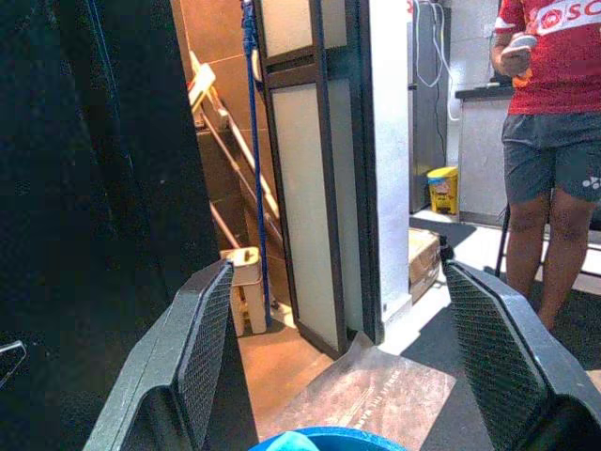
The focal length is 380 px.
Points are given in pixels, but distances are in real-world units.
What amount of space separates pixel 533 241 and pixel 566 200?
168 mm

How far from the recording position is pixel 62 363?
16.19 inches

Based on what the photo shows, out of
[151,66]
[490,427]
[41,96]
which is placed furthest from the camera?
[151,66]

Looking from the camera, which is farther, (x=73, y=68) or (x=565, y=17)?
(x=565, y=17)

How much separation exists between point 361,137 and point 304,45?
0.298m

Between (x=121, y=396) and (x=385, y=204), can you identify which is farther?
(x=385, y=204)

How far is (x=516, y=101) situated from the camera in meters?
1.224

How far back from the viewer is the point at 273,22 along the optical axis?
1093mm

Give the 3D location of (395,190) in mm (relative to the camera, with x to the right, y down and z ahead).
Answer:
(318, -99, 1272)

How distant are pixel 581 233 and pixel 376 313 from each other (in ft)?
2.244

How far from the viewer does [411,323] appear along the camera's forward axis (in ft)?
4.715

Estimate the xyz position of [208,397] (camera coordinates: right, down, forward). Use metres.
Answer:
(-0.021, 0.040, 0.086)

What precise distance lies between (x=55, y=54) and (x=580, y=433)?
459mm

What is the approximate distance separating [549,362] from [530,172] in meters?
1.338

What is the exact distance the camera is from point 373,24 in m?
1.068

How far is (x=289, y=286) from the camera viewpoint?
4.547 ft

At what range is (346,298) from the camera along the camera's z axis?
1256mm

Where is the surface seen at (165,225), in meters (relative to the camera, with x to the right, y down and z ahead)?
(-0.170, 0.006, 0.481)

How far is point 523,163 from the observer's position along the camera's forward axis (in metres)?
1.213

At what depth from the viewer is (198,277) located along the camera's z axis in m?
0.102

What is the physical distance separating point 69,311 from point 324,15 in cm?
96.2

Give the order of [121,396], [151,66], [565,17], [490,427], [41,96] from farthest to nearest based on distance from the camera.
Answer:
[565,17], [151,66], [41,96], [490,427], [121,396]

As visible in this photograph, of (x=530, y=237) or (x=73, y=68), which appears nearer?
(x=73, y=68)
